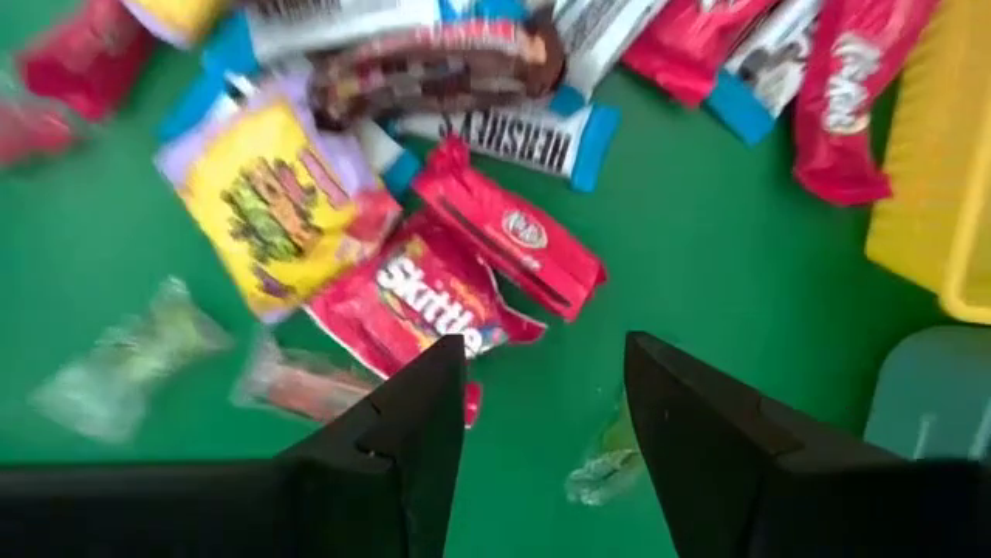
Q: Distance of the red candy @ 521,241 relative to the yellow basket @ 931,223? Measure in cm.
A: 13.3 centimeters
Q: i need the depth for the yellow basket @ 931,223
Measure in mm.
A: 159 millimeters
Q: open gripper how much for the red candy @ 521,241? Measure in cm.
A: 2.6 centimeters
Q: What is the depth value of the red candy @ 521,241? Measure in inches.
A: 7.5 inches
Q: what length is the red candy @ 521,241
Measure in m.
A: 0.082 meters
